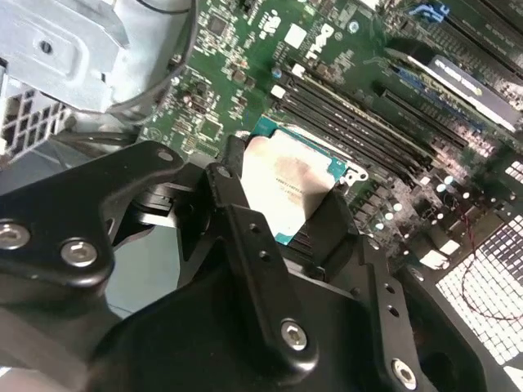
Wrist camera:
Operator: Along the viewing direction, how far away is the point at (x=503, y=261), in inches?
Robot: ~10.4 in.
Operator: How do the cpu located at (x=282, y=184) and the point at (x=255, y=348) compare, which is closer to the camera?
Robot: The point at (x=255, y=348).
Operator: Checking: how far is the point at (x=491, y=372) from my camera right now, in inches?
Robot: ~3.2 in.
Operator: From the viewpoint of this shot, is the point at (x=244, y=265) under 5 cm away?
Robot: No.
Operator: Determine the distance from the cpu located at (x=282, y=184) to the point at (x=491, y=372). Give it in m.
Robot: ~0.093 m.
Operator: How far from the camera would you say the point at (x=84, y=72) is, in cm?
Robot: ~17.4 cm.
